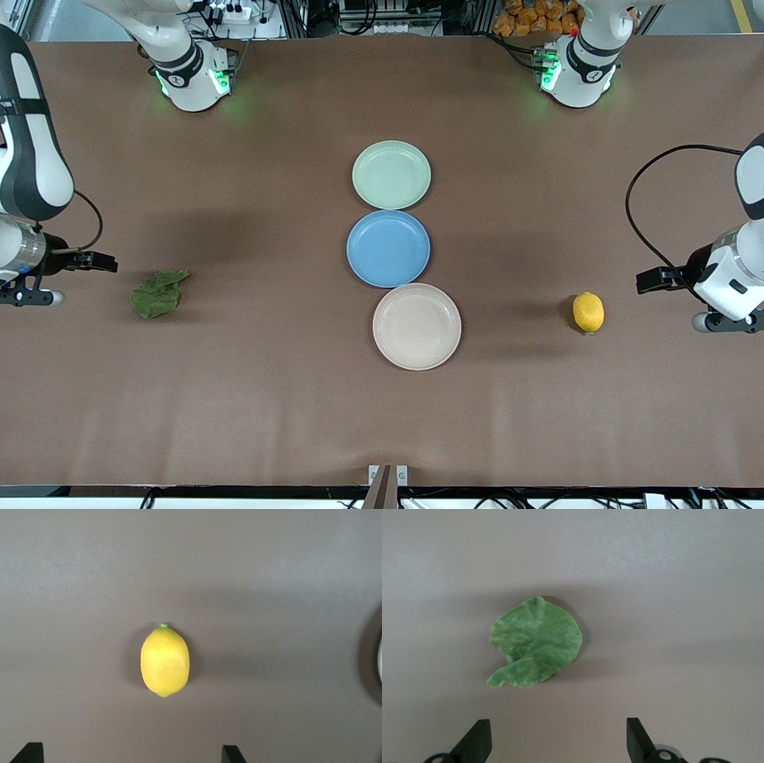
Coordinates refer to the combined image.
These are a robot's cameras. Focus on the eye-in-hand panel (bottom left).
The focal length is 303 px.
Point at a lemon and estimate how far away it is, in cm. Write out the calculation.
Pixel: (165, 661)
Edges: (144, 641), (186, 683)
Span in pixels = √((186 - 144)² + (683 - 641)²) = 59 px
Actual span ≈ 7.4 cm
Depth = focal length × actual span / span in pixels = 303 × 7.4 / 59 = 38.0 cm
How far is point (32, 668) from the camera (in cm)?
42.1
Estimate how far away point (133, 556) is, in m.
0.394
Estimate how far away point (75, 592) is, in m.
0.401
